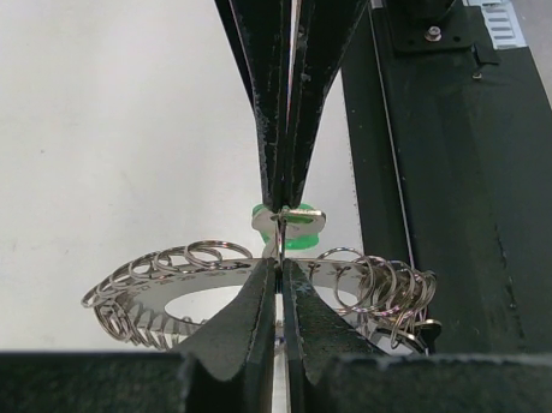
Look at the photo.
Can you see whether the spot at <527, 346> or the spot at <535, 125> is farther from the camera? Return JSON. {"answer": "spot at <535, 125>"}
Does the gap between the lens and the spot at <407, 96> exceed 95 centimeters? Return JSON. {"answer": false}
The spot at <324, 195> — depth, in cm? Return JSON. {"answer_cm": 37.0}
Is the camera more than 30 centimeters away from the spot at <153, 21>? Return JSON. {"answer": true}
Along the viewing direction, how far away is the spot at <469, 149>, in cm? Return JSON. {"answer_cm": 37.1}
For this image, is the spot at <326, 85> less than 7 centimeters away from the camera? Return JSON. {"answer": false}
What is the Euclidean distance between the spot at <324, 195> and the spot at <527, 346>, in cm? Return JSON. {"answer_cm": 17.6}
